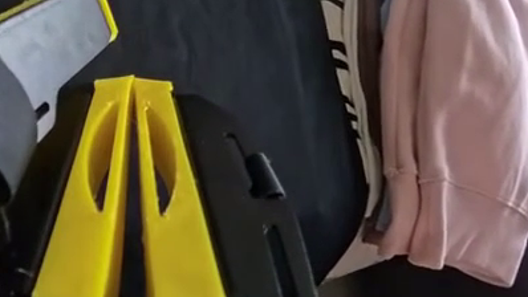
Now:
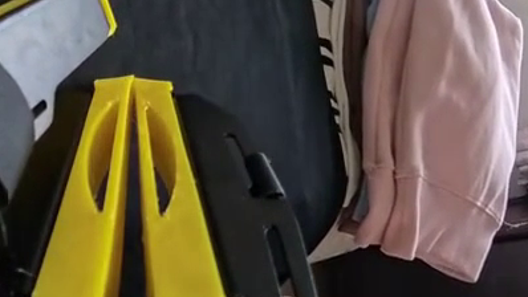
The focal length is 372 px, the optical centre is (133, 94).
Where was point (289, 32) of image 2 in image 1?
[296, 35]
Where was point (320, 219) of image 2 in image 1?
[339, 229]
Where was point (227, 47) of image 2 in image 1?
[226, 54]
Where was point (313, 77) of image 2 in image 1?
[325, 81]
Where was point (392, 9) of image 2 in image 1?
[405, 5]
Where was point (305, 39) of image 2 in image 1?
[314, 41]
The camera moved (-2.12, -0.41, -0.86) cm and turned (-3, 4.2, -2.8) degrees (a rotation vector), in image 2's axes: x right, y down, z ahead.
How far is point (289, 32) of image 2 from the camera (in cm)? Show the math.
Same point in image 1: (296, 35)
Lens distortion: too large to triangulate
Estimated depth ≈ 32.6 cm
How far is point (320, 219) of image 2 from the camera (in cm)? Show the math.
Same point in image 1: (339, 229)
Lens distortion: too large to triangulate
Estimated depth ≈ 30.1 cm
